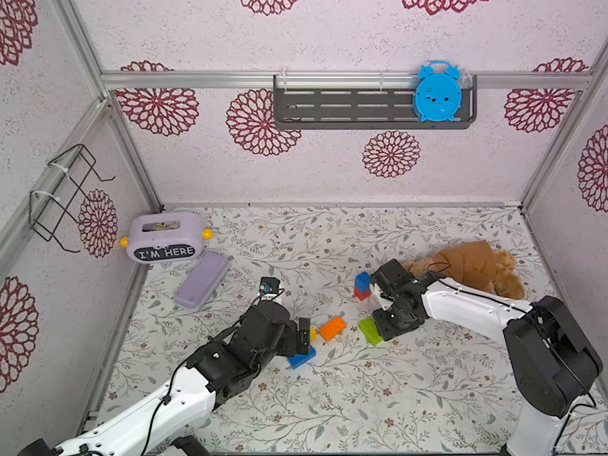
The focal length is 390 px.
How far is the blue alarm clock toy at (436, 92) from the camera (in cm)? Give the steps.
Real size ≈ 11.0 cm
Opposite edges: (413, 92), (460, 92)
Size in pixels = 460 − 413 = 47 px
Distance = focal length × real size ÷ size in pixels = 390 × 11.0 ÷ 47 = 91.3 cm
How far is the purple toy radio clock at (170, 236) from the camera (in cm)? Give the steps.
Real size ≈ 23.0 cm
Opposite edges: (127, 236), (213, 236)
Size in pixels = 213 − 127 = 86 px
Distance = focal length × real size ÷ size in pixels = 390 × 23.0 ÷ 86 = 104.3 cm
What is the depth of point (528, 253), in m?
1.125
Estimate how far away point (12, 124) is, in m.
0.701
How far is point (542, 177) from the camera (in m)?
1.173
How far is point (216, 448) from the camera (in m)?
0.800
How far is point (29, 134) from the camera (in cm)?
73.8
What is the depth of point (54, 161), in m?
0.797
